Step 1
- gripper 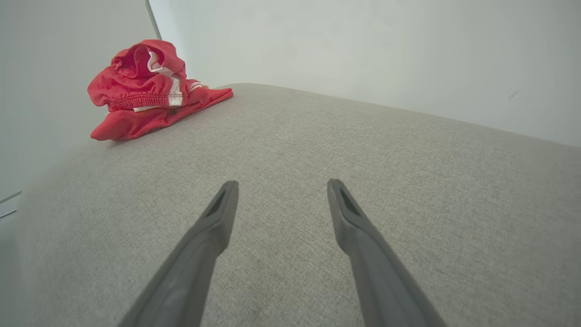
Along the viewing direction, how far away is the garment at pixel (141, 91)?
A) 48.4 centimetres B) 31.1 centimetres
B
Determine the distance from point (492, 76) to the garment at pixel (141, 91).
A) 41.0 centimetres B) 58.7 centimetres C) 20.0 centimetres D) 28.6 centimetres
B
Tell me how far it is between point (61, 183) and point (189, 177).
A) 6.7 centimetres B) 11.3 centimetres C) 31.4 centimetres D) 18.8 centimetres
D
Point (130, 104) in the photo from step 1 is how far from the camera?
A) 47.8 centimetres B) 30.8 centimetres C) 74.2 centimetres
B
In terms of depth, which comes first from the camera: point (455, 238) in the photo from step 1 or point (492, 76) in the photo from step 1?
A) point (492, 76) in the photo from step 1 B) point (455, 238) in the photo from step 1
B
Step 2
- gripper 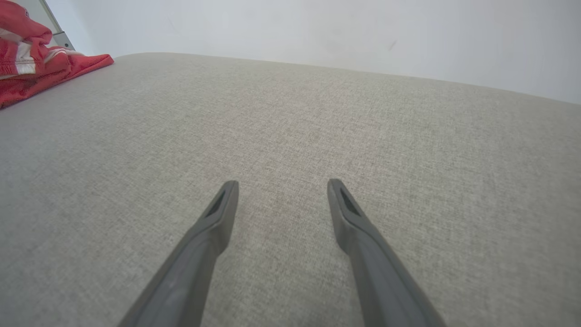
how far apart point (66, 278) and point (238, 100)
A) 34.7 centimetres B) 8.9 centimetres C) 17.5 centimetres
C
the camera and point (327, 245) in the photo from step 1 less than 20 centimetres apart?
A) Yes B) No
A
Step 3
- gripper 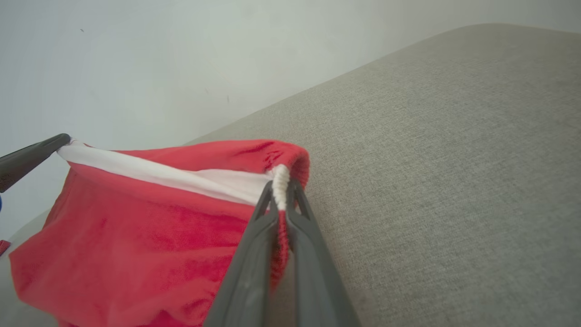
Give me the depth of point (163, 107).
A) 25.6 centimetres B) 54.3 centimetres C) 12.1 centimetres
B
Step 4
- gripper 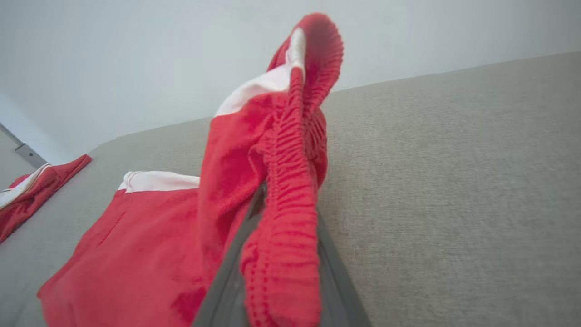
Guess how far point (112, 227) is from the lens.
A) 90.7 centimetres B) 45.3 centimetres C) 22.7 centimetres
C
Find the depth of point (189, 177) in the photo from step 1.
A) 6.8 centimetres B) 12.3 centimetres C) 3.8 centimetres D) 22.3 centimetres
D
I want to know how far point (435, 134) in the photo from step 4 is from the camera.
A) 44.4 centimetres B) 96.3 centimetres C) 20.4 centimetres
C
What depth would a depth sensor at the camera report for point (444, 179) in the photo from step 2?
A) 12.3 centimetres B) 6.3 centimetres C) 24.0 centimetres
A
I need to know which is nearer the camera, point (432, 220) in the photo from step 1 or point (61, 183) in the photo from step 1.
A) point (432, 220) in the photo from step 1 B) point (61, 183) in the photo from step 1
A
